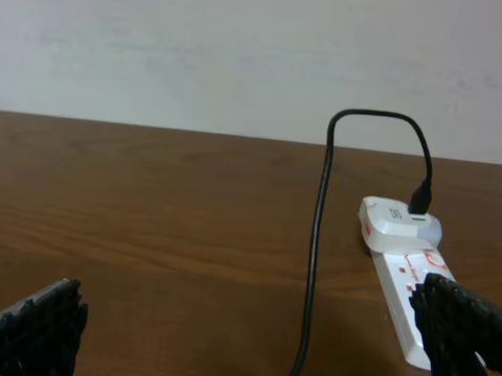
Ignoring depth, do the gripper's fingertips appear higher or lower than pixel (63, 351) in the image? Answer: higher
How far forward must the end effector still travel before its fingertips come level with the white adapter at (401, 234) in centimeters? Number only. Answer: 20.0
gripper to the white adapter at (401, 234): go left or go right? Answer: right
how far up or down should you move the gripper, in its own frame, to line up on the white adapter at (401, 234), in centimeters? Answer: 10.2 down
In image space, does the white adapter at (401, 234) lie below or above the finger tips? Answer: above
